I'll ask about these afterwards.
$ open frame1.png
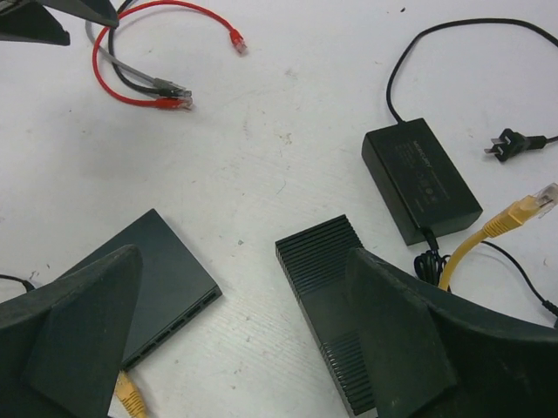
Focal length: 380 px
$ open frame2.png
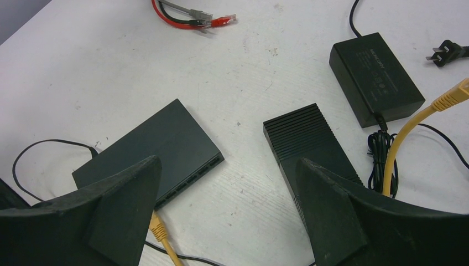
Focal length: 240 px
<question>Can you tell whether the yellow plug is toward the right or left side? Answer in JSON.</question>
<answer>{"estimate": "left"}</answer>
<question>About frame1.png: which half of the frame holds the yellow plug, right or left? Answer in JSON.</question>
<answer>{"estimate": "right"}</answer>
